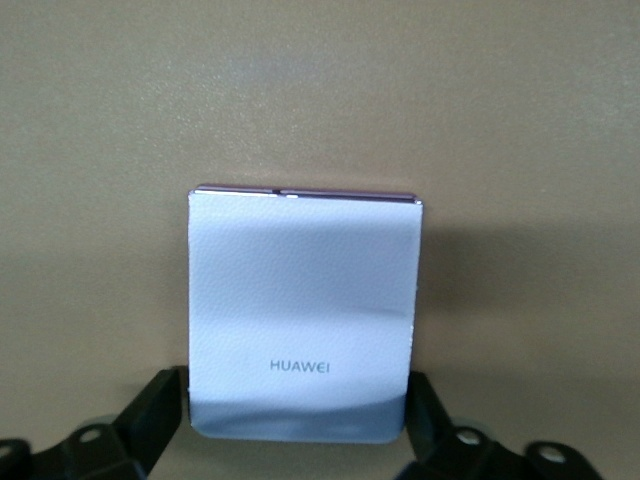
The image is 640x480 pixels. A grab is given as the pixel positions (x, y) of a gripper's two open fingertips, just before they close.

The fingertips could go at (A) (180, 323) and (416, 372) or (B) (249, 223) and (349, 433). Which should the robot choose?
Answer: A

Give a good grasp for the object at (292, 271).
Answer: [[178, 304], [428, 318]]

